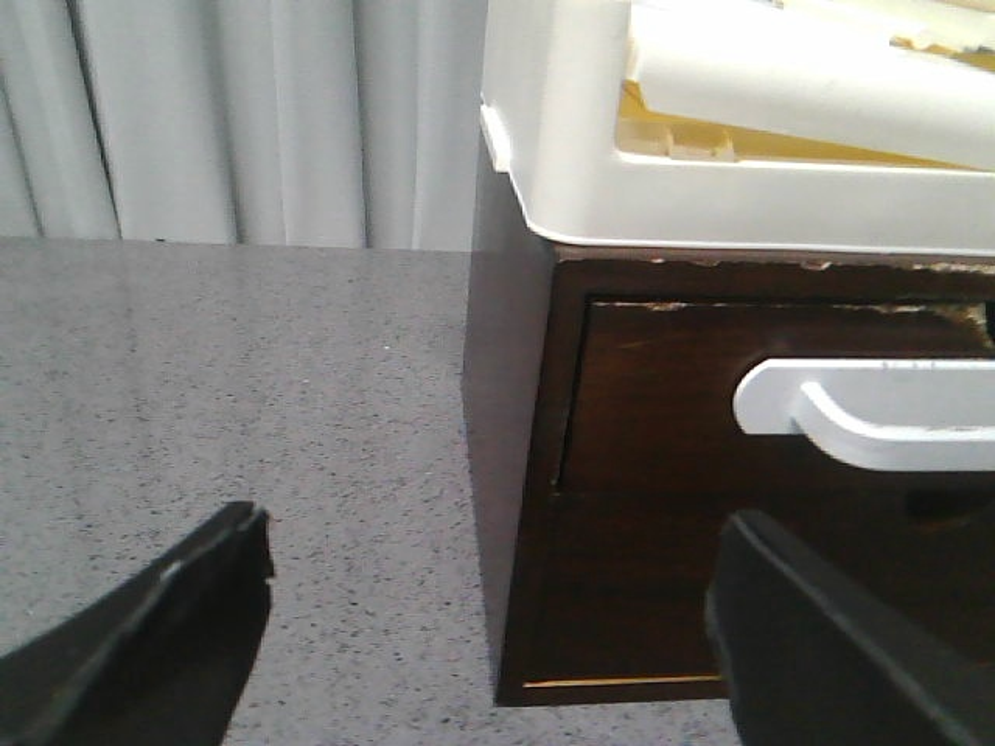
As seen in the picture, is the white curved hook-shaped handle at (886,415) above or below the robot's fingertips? In the picture, the white curved hook-shaped handle at (886,415) is above the robot's fingertips.
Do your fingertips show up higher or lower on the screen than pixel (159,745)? The fingertips are higher in the shot.
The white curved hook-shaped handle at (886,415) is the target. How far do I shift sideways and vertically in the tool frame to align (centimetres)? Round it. You'd move 14 centimetres to the right and 5 centimetres down.
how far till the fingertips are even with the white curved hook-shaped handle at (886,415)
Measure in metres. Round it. Estimated 0.14 metres.
